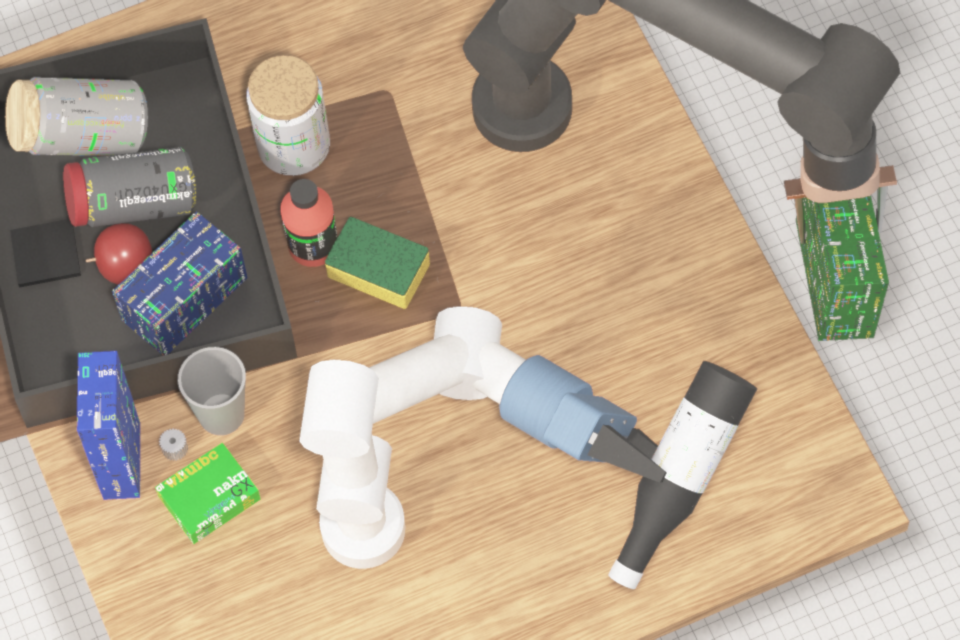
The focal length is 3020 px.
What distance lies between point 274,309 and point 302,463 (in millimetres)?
184

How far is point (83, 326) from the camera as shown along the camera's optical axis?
10.803 feet

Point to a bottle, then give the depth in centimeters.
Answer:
(308, 223), 323.7 centimeters

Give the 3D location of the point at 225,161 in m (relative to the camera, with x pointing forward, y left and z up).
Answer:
(3.376, 0.284, 0.177)

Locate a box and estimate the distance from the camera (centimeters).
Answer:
(109, 425), 304.2 centimeters

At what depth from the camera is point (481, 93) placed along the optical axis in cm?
336.8

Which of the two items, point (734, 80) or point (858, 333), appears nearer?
point (858, 333)

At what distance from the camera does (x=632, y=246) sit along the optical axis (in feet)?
10.886

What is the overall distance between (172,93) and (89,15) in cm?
93.4

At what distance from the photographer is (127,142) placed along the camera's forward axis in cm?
328.2

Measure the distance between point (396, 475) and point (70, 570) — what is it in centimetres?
87.3

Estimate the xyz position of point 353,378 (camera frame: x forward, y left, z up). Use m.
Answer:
(2.881, 0.121, -0.056)

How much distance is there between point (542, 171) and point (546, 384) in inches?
17.13

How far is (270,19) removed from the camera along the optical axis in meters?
3.459

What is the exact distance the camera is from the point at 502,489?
10.491 ft

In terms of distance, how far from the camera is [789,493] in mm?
3185

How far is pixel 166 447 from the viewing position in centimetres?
320.7

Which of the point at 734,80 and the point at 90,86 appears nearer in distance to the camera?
the point at 90,86

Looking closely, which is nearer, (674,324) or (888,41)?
(674,324)
